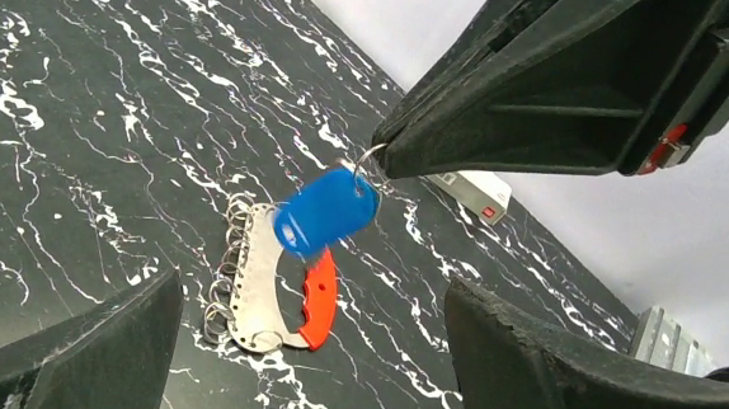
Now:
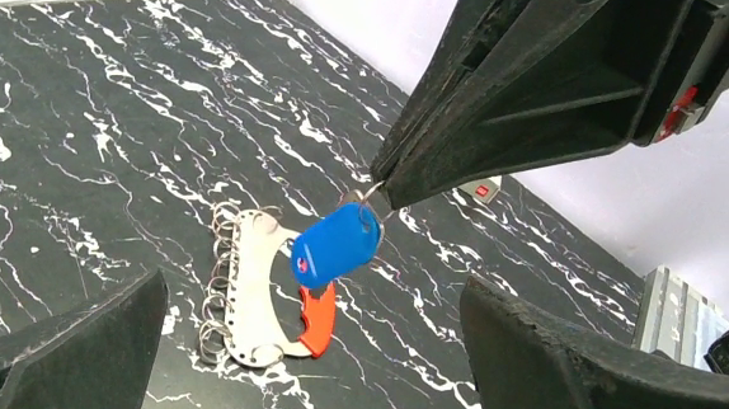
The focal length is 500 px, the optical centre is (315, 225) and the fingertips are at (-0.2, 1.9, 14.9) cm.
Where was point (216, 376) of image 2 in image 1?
[216, 356]
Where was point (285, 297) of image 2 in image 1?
[288, 290]
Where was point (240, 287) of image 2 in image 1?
[247, 275]
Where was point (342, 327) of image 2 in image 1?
[340, 325]
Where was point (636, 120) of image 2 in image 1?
[628, 145]
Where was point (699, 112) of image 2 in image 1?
[684, 150]
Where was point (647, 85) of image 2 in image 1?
[646, 108]
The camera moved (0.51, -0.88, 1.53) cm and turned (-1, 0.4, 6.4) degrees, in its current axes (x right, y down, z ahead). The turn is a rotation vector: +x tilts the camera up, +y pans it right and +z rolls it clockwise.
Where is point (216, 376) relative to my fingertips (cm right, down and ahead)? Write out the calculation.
In image 1: (216, 356)
Lens distortion: small
With the camera's turn undone = (216, 356) rotated by (1, -0.4, -6.4) degrees = (228, 357)
Disparity in y = 357 − 376 = -19 px
Pixels from centre = 357 − 225 = 132 px
Depth = (focal length × move down − pixels from centre × move ahead) / disparity = (500 × (-0.88) − 132 × 1.53) / (-19) = (-440 − 201.96) / (-19) = -641.96 / (-19) = 33.8 cm
Right of the camera = (x − centre x) × depth / focal length = (216 − 315) × 33.8 / 500 = -6.7 cm
Down from the camera = (y − centre y) × depth / focal length = (376 − 225) × 33.8 / 500 = 10.2 cm
From the fingertips = (right, down, depth) − fingertips = (-6.7, 10.2, 33.8) − (-0.2, 1.9, 14.9) = (-6.5, 8.3, 18.9) cm
If I closed now, would that point be between the fingertips? no
